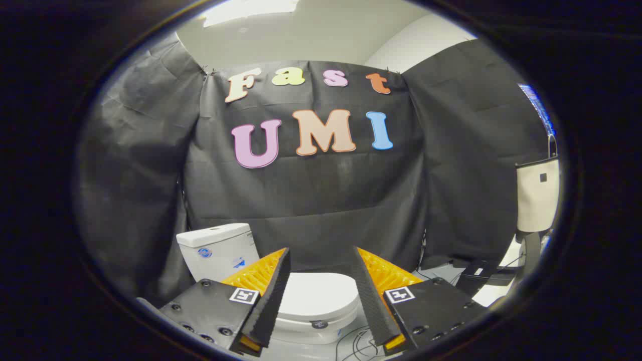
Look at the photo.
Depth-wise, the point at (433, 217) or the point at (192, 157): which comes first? point at (192, 157)
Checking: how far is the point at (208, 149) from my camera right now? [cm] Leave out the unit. 77
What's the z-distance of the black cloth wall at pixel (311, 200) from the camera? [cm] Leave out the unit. 87
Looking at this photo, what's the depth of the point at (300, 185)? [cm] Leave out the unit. 86
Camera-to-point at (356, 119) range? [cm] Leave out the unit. 89
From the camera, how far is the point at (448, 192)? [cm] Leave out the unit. 82
